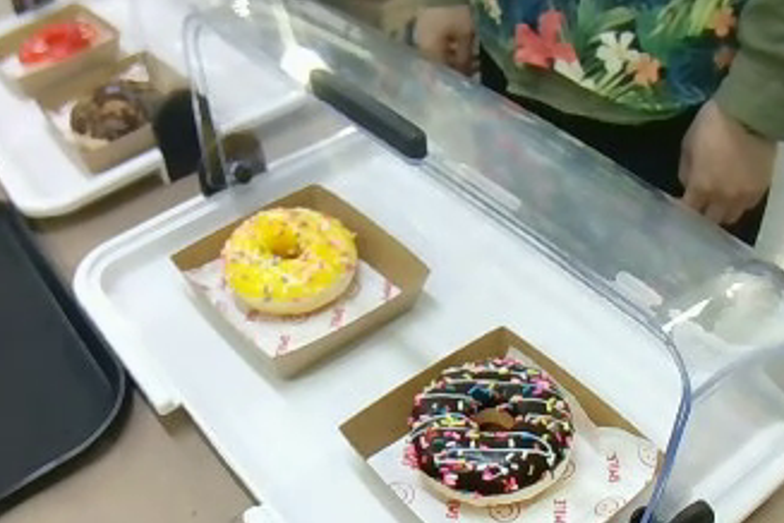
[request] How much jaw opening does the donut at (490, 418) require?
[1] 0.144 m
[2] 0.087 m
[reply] [2]
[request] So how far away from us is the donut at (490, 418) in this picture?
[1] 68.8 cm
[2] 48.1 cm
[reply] [2]
